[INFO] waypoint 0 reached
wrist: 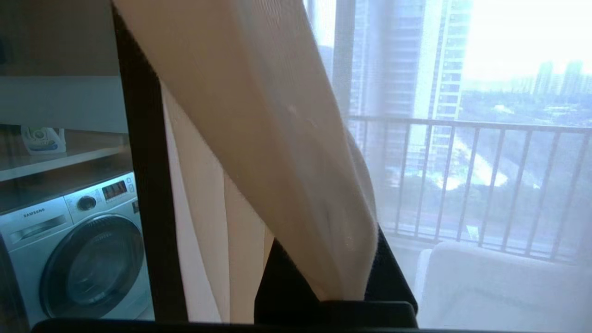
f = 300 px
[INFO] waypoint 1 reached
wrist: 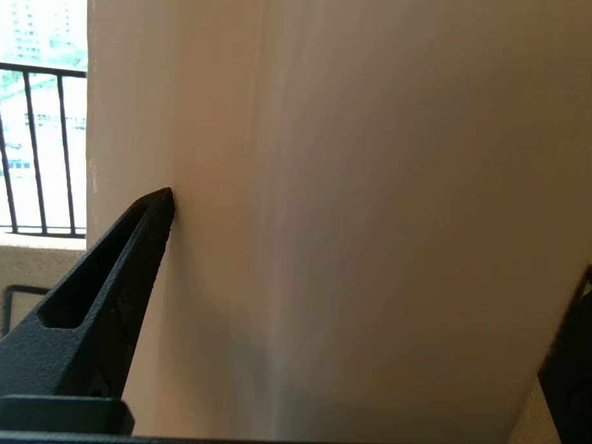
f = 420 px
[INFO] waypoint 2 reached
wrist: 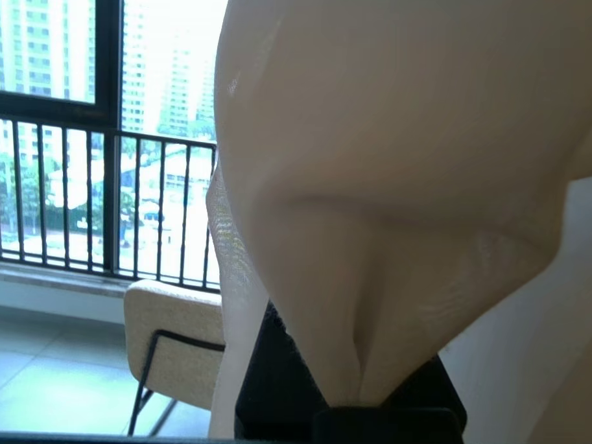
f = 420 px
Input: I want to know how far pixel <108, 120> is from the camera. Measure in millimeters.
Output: approx. 1975 mm
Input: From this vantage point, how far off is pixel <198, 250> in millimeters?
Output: approx. 2149 mm
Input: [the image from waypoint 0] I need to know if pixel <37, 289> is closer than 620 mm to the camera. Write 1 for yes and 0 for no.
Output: 0
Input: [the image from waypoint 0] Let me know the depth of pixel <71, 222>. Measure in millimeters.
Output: approx. 1212 mm
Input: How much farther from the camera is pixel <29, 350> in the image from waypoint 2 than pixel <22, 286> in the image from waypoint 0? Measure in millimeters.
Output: 938 mm
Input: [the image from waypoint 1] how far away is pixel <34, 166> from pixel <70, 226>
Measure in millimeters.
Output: approx. 313 mm
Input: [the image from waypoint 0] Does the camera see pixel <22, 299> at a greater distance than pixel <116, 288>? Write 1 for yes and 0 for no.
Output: 0
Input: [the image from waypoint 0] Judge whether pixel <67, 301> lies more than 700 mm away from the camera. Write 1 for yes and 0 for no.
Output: 1
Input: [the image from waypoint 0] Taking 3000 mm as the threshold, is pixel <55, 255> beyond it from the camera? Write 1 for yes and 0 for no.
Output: 0
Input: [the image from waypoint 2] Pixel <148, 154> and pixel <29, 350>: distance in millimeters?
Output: approx. 1117 mm
